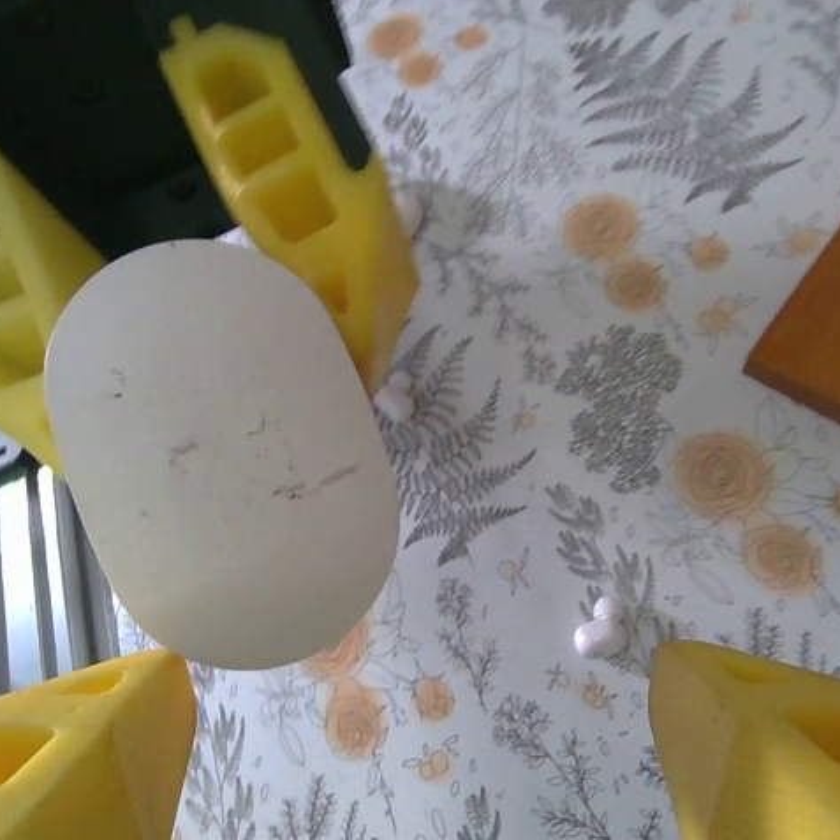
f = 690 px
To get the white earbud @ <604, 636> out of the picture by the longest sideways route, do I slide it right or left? Left.
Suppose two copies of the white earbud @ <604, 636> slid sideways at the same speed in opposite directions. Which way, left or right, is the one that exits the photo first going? Right.
